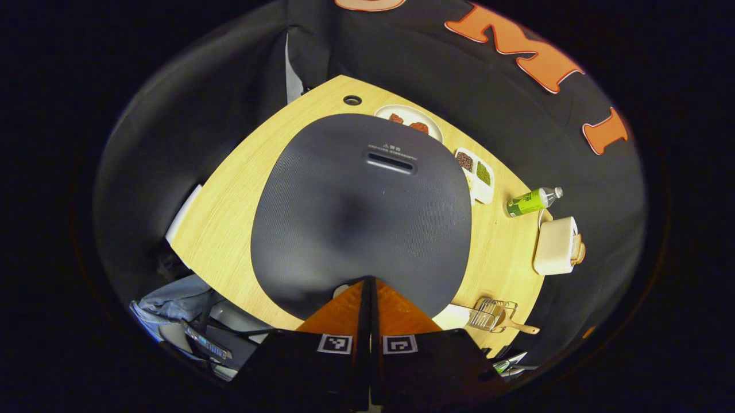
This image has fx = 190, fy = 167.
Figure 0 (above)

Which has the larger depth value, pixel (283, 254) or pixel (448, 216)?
pixel (448, 216)

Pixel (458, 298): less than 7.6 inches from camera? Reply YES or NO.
NO

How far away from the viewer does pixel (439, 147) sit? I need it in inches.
8.1 inches

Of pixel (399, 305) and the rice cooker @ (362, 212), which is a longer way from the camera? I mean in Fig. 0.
the rice cooker @ (362, 212)

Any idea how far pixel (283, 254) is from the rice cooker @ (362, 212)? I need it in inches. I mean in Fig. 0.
3.2 inches

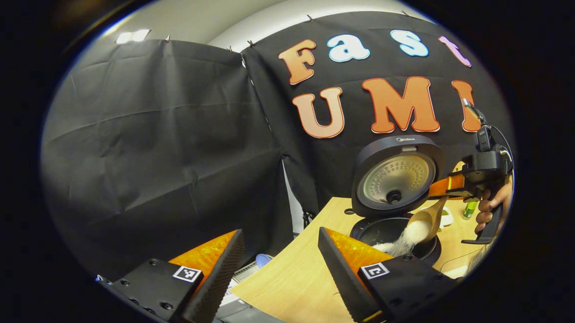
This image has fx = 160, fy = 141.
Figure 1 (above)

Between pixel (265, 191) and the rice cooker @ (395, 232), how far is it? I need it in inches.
33.8 inches

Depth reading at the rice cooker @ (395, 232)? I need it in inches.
13.3 inches

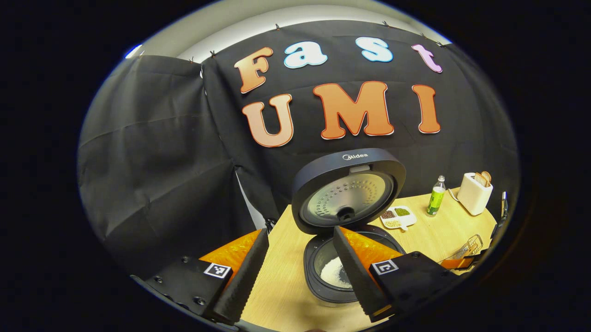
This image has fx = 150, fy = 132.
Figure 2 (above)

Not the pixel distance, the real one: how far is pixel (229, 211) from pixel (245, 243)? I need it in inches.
38.6 inches

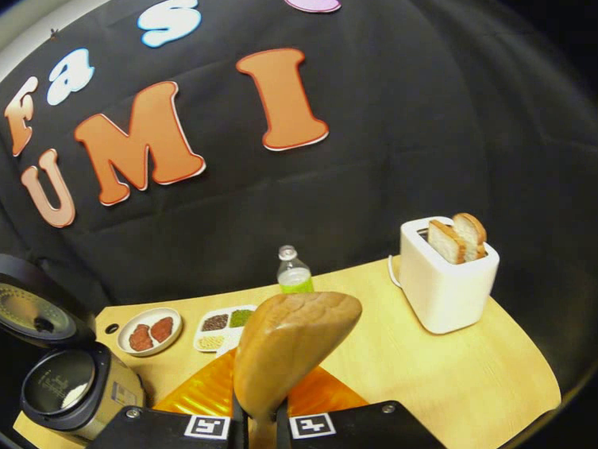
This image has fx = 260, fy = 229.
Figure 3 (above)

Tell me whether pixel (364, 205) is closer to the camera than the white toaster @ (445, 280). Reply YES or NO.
NO

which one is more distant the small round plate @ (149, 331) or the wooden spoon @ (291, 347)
the small round plate

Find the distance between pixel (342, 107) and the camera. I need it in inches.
22.1 inches

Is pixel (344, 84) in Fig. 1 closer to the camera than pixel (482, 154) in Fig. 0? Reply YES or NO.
NO

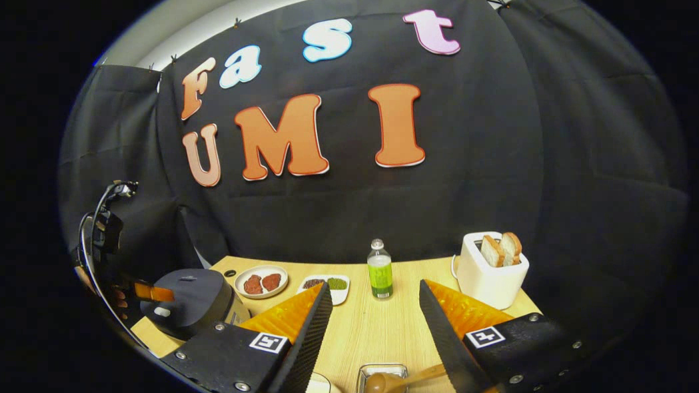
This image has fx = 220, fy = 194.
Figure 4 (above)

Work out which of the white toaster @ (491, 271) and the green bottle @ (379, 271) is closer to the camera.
the white toaster

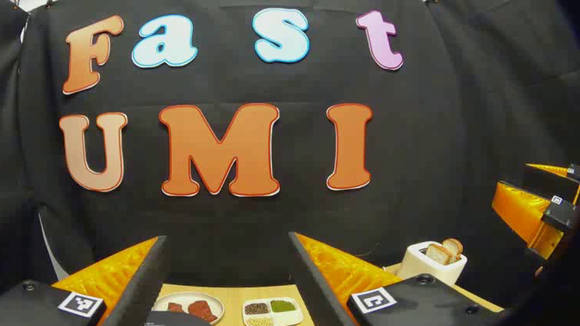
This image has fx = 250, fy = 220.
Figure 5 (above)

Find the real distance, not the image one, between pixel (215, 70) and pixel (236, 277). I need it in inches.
31.8 inches

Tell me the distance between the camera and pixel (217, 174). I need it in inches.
28.5 inches

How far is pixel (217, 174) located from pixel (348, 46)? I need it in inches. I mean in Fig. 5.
26.2 inches

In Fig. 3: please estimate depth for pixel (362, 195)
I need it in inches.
25.3 inches

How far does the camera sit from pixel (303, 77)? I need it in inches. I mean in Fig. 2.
25.1 inches

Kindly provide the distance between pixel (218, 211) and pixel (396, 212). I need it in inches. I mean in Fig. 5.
22.8 inches

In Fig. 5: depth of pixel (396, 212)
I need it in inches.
29.9 inches

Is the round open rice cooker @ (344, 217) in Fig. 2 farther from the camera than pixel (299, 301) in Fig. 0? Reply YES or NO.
YES

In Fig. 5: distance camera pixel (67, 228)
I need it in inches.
28.6 inches

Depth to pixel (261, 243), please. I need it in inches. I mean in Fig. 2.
4.5 inches

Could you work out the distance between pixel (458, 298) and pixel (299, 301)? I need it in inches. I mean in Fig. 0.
15.0 inches

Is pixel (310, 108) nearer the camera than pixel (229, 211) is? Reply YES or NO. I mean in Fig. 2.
YES

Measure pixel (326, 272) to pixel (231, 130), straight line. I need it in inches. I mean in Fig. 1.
35.1 inches

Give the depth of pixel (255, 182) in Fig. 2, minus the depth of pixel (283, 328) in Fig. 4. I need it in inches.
39.5 inches

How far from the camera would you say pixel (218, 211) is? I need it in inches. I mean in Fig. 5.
29.3 inches

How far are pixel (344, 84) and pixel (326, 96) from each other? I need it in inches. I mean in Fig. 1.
5.4 inches

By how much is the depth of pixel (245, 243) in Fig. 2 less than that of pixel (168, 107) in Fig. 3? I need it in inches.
16.1 inches

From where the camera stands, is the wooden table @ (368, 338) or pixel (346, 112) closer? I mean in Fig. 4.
the wooden table @ (368, 338)

